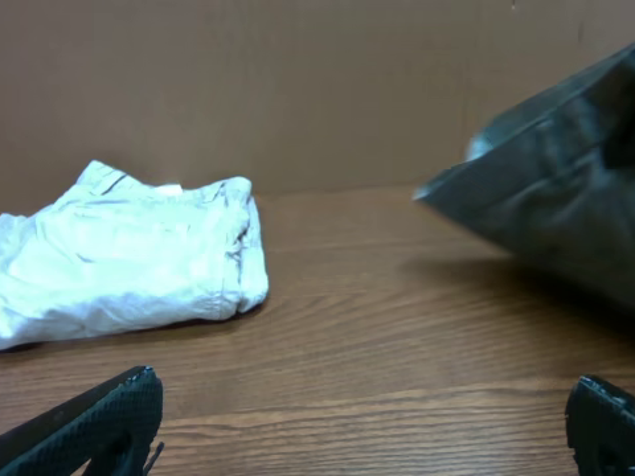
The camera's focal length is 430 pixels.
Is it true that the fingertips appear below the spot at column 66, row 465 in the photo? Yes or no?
no
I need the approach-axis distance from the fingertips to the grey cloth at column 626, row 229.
roughly 17.2 centimeters
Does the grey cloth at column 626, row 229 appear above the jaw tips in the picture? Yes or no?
yes
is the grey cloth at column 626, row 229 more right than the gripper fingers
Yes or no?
yes
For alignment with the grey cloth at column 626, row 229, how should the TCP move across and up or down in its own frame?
16.2 centimeters to the right; 3.9 centimeters down
